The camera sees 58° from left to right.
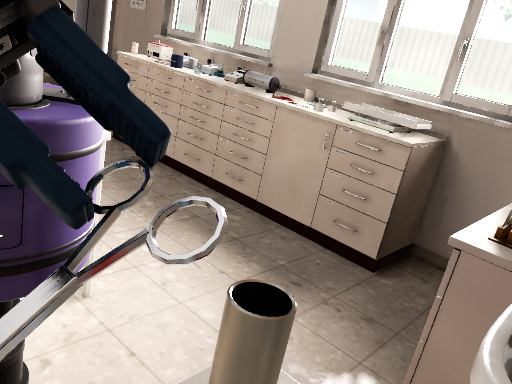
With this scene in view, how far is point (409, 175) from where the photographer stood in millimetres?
2876

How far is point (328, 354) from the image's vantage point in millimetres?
2108

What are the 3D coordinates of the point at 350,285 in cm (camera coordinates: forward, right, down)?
(279.6, 57.8, 57.2)

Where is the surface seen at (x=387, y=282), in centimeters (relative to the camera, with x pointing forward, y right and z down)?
(293.8, 84.5, 58.2)

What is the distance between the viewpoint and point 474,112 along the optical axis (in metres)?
3.125

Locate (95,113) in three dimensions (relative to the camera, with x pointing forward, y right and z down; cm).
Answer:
(21.1, -7.4, -3.6)

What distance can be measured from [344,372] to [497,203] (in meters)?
1.724

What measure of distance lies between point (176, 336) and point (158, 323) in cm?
11.7

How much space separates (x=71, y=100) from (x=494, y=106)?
9.835 feet

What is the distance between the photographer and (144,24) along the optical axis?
206.36 inches

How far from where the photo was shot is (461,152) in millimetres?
3128

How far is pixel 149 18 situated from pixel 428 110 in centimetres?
339.5

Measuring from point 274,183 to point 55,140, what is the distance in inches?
113.17

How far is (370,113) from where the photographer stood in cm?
308.4

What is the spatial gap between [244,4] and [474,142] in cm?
246.6

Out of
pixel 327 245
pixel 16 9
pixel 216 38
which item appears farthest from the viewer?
pixel 216 38

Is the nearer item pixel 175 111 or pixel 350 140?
pixel 350 140

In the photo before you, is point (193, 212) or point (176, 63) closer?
point (193, 212)

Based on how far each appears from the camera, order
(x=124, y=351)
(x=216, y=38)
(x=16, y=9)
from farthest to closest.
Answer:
1. (x=216, y=38)
2. (x=124, y=351)
3. (x=16, y=9)

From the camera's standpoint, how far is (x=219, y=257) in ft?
9.165

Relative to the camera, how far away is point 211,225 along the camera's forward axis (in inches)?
126.98

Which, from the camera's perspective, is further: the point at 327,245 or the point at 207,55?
the point at 207,55

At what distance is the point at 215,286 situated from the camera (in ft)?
8.095
